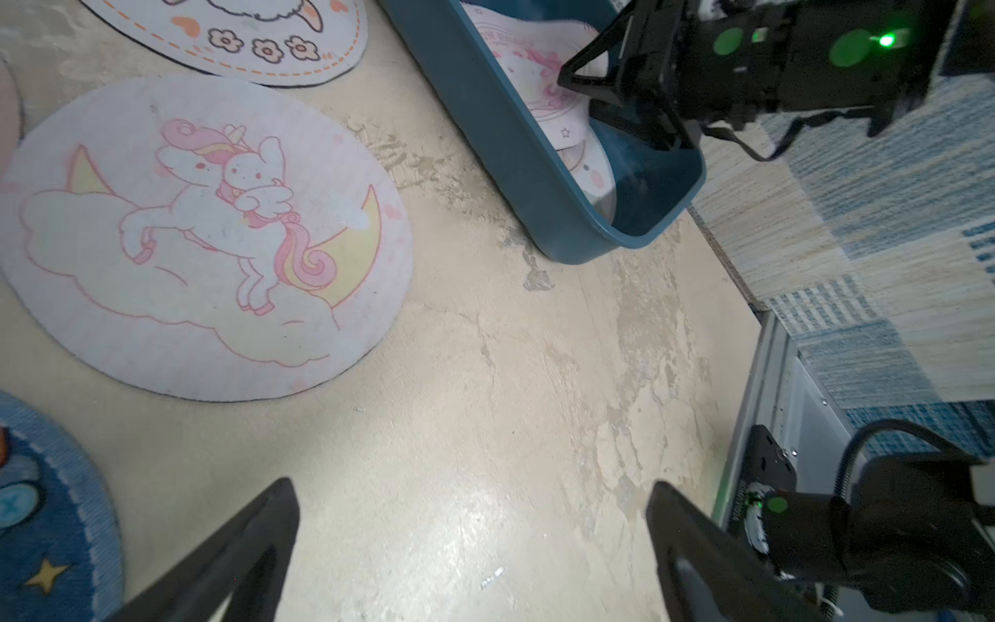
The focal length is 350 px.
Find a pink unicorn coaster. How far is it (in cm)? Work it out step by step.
Position in the image: (205, 229)
Edge pixels: (206, 76), (206, 399)
Size in the image = 399 - 76 = 323 px
Actual size ≈ 16.9 cm
Depth = focal length × actual size / size in the image = 350 × 16.9 / 323 = 18.3 cm
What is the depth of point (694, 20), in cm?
24.0
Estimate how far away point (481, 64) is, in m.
0.235
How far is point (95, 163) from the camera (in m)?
0.160
